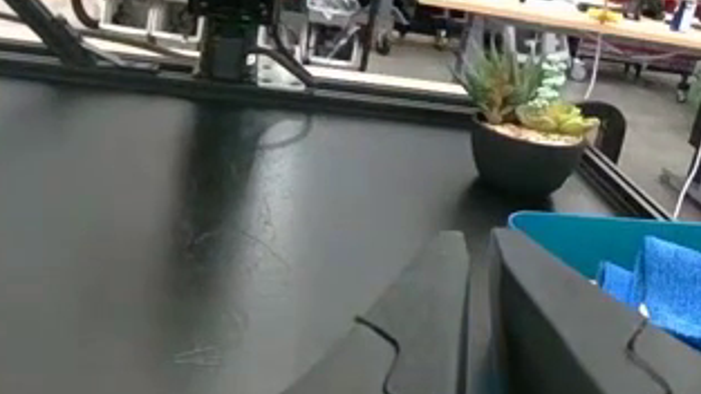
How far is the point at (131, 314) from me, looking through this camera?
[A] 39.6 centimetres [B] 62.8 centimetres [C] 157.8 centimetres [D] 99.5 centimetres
[A]
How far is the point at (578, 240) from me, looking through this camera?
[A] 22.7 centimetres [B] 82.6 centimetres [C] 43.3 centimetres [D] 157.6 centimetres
[C]
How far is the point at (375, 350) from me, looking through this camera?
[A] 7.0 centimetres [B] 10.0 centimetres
[A]
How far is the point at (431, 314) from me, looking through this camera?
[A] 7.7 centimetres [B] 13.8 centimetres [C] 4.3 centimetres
[A]
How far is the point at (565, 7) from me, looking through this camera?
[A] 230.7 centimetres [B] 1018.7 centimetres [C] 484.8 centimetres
[A]
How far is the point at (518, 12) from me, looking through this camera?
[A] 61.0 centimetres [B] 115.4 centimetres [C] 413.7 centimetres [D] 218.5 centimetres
[D]
